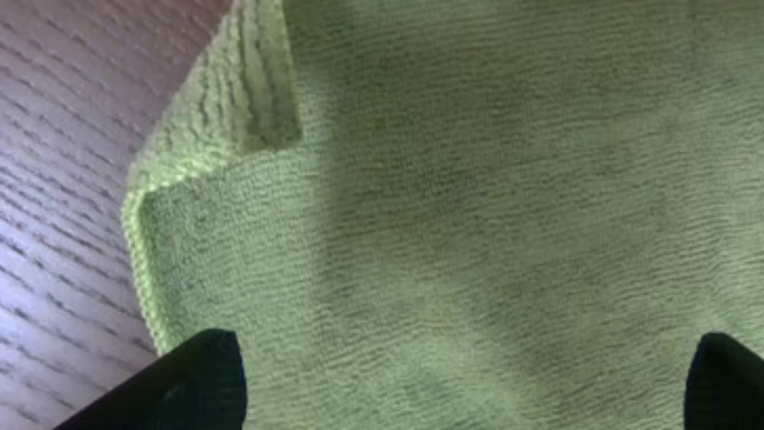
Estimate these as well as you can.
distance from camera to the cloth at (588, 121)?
roughly 18.6 cm
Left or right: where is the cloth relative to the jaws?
right
